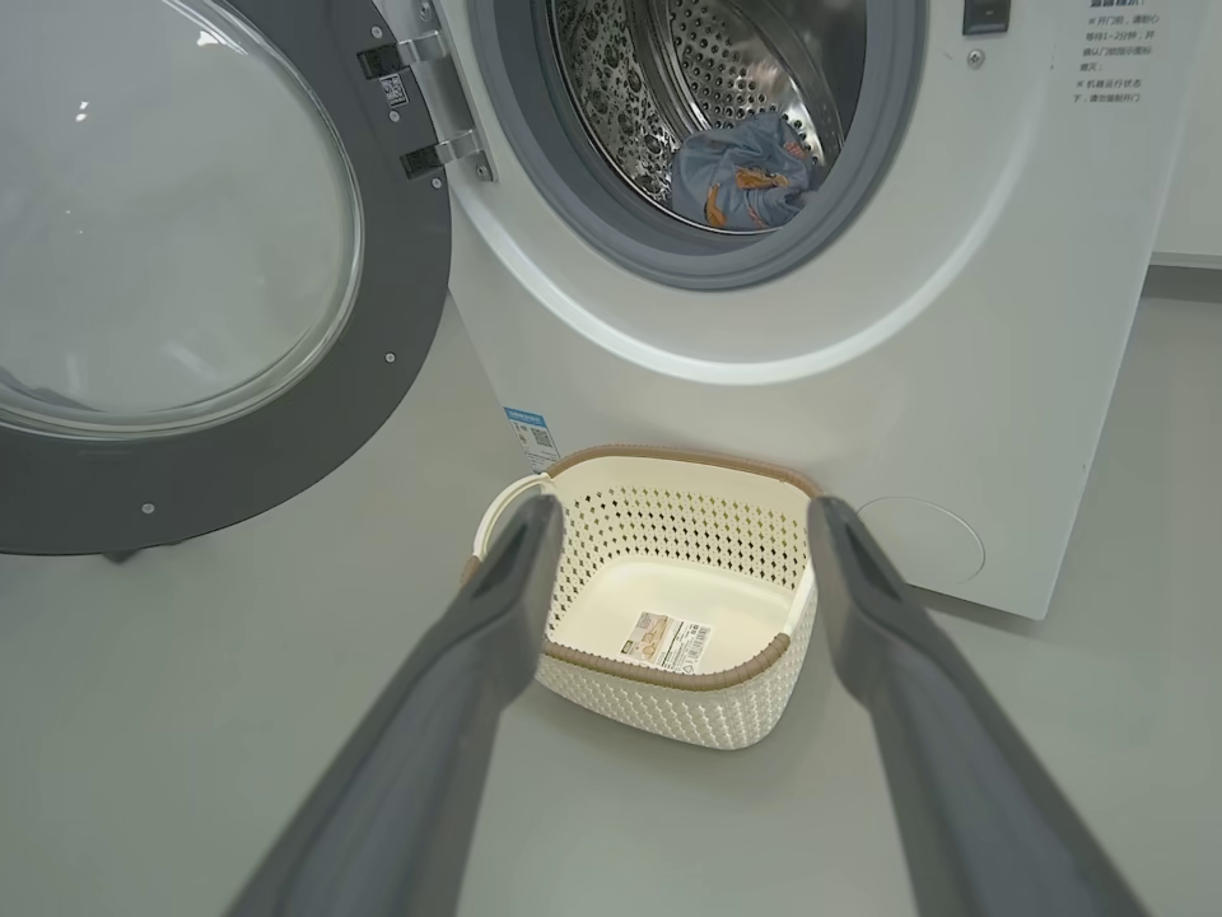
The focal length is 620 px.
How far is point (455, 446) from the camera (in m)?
0.989
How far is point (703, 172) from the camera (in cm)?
57.3
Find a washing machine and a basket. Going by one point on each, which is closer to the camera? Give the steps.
Washing machine: pixel (182, 189), depth ≈ 39.6 cm
Basket: pixel (680, 619), depth ≈ 64.2 cm
Depths: 39.6 < 64.2
Closer: washing machine
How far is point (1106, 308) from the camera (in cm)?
35.5
